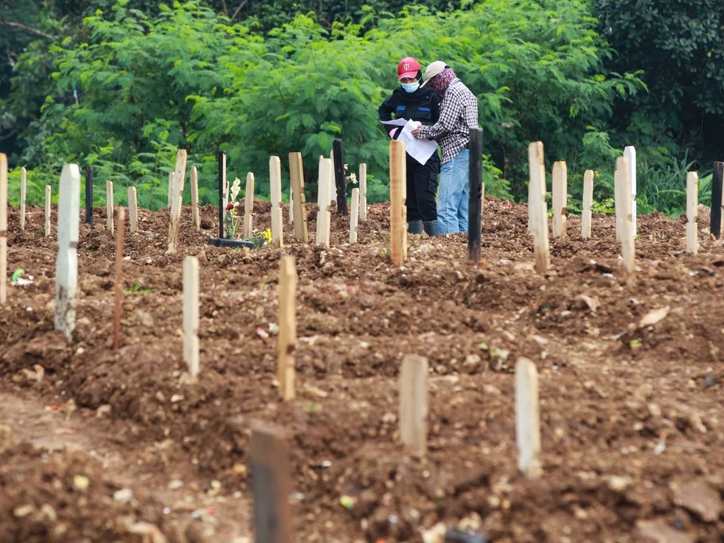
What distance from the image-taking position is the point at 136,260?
15.2 meters

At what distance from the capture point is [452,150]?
53.7 feet

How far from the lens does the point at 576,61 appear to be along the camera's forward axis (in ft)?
89.0

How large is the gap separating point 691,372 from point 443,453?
286 centimetres

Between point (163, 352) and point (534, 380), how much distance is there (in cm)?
322

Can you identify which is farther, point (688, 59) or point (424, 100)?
point (688, 59)

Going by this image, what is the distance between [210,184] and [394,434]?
1873cm

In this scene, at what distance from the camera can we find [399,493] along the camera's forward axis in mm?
6395

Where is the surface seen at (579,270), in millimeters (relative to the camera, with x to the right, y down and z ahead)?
(1332, -6, 12191)

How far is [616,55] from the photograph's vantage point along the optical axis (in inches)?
1162

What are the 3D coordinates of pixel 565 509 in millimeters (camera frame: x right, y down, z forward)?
(626, 731, 6131)

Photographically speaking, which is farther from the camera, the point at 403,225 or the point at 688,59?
the point at 688,59

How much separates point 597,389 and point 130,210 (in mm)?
9970

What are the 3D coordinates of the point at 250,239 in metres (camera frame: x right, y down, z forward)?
(-0.88, -0.25, 15.72)

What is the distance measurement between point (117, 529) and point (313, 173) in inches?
804

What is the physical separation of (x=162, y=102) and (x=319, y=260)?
688 inches

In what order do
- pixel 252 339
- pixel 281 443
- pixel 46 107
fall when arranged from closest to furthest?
pixel 281 443 < pixel 252 339 < pixel 46 107

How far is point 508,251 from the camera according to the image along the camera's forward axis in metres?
15.3

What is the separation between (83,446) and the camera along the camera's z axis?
818cm

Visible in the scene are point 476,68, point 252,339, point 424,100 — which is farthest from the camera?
point 476,68

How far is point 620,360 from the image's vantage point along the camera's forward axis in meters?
9.99

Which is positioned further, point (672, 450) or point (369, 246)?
point (369, 246)

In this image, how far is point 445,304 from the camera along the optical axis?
428 inches
